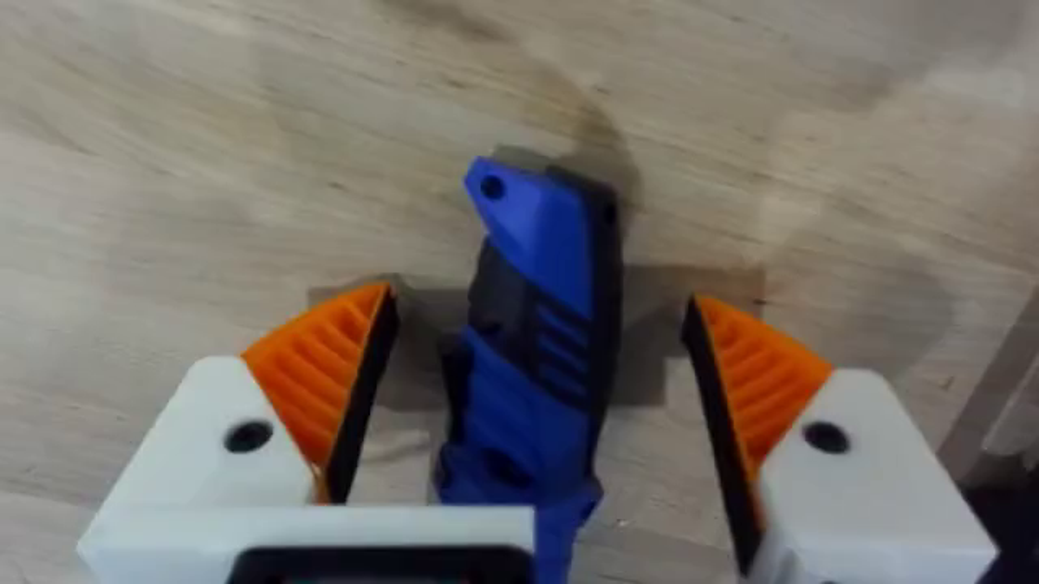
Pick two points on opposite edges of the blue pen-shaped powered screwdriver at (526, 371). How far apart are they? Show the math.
Physical size ≈ 5.0 cm
Edges: (452, 364), (613, 381)
Apparent size = sqrt((613 - 452)^2 + (381 - 364)^2) = 162 px
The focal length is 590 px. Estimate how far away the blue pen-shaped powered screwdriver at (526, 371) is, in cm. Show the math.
Depth = focal length * physical size / apparent size = 590 * 5.0 / 162 = 18.2 cm
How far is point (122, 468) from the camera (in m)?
0.222
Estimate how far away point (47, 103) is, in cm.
18.6
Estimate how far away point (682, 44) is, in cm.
18.5
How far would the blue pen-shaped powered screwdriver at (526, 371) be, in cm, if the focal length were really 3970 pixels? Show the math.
Depth = focal length * physical size / apparent size = 3970 * 5.0 / 162 = 122.5 cm
